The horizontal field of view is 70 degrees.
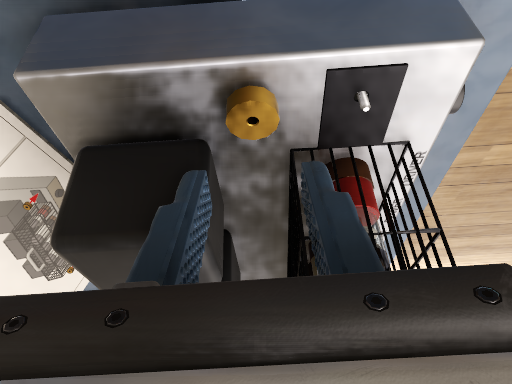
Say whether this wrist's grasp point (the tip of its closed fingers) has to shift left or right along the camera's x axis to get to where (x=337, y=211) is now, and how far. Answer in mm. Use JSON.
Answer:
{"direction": "right", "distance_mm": 27}

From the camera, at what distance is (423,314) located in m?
0.066

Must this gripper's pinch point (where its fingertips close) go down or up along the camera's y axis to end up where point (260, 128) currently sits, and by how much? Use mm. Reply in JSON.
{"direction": "up", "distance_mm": 30}

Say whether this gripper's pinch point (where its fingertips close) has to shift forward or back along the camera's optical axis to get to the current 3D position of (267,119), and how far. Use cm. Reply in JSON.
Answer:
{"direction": "forward", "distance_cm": 2.2}

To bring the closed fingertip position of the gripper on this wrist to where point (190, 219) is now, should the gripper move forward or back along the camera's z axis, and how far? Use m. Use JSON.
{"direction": "back", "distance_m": 0.039}

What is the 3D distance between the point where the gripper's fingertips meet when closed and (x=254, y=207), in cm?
11.9

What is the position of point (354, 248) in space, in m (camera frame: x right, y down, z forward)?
(0.028, 0.016, 0.102)

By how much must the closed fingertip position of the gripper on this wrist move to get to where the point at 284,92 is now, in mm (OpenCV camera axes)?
(15, -49, 27)

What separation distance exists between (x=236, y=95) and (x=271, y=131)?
2.7 centimetres

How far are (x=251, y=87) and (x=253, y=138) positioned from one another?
2.8cm

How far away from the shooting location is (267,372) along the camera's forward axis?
2.29 inches

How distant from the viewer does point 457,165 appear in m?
1.594

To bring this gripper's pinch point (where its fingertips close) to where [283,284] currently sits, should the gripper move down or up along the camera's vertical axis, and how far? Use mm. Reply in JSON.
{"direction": "down", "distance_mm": 22}

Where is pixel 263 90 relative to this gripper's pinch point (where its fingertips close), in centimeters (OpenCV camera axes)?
(0.4, -4.8, 1.7)

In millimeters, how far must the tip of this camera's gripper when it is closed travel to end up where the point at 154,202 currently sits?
57

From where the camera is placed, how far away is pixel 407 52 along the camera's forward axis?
6.83 inches

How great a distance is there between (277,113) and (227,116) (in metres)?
0.025

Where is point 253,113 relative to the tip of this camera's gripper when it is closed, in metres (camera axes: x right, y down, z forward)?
(-0.001, -0.036, 0.018)

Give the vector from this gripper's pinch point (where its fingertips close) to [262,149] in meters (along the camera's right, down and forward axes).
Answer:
(0.004, -0.024, 0.063)

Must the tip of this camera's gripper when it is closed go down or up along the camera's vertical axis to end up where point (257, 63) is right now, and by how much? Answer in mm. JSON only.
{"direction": "up", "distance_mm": 59}
